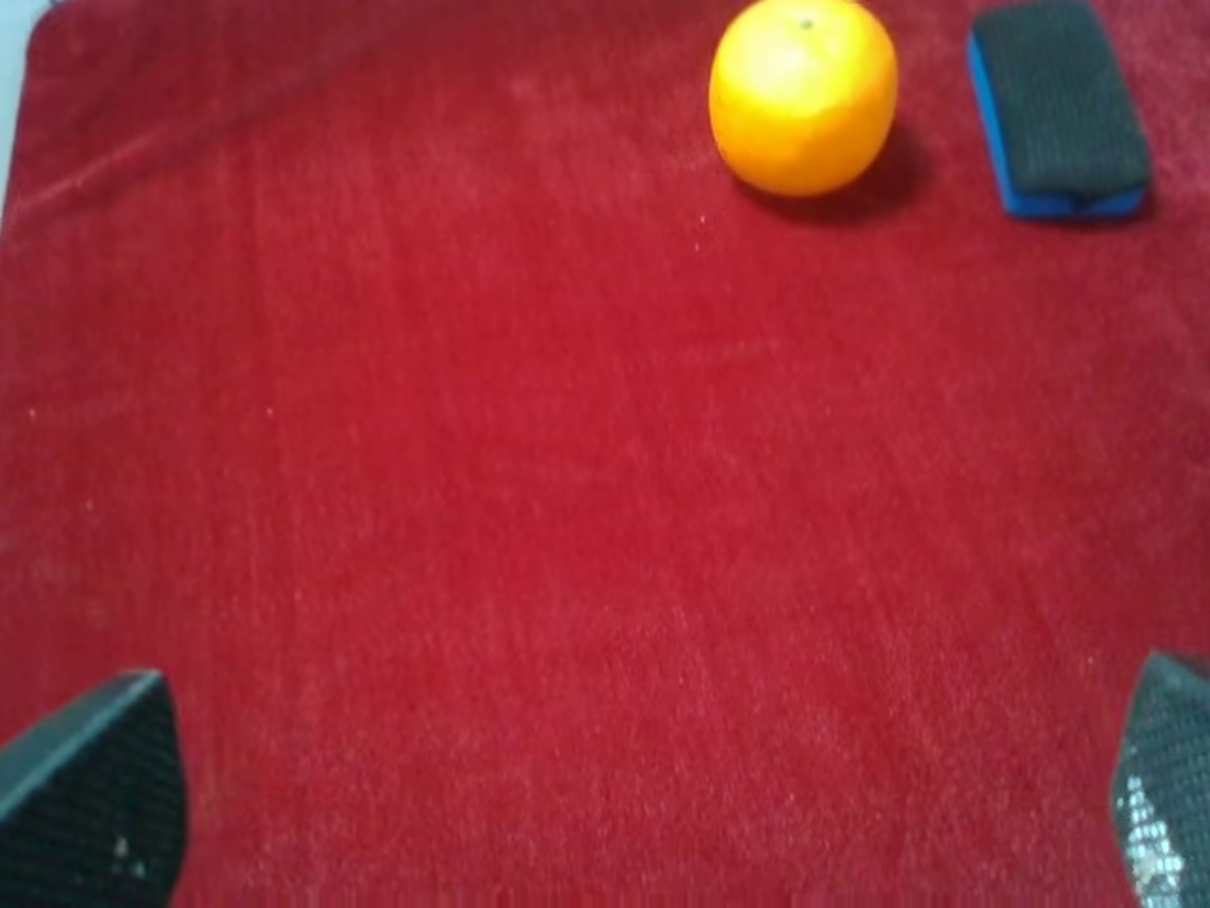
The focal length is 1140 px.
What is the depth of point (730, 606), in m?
0.39
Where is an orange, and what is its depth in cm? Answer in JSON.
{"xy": [804, 74], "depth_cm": 43.3}
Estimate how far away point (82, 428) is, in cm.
44.1
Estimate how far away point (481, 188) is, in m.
0.50
